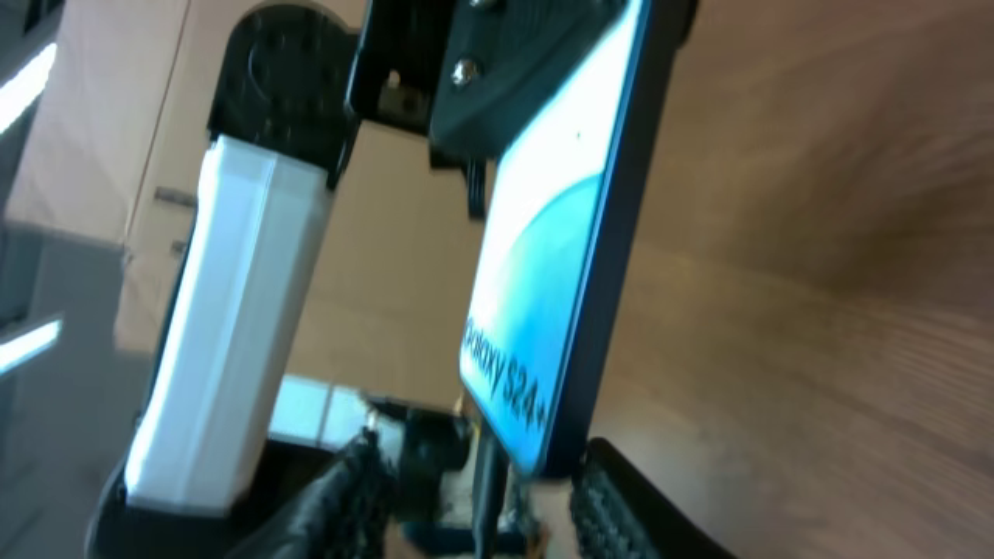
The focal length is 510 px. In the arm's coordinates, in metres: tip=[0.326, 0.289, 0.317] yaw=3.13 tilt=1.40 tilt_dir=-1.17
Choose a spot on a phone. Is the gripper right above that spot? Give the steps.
Phone: at (575, 162)
Where the gripper would land: (513, 465)
Offset right in the image ≈ 0.036 m
Offset up in the image ≈ 0.047 m
Image right, in the arm's axes = (cos(yaw), sin(yaw)) = (cos(3.13), sin(3.13)) = (-1.000, 0.012)
Image up, in the arm's axes = (-sin(yaw), cos(yaw)) = (-0.012, -1.000)
Move = offset right × image right + offset up × image up = 0.036 × (-1.000, 0.012) + 0.047 × (-0.012, -1.000) = (-0.037, -0.047) m
Target = tip + move = (0.326, 0.289) + (-0.037, -0.047) = (0.289, 0.242) m
Length of the move = √((-0.037)² + (-0.047)²) = 0.060 m
Lined up (within 0.02 m)? 0.060 ≥ 0.02, so no
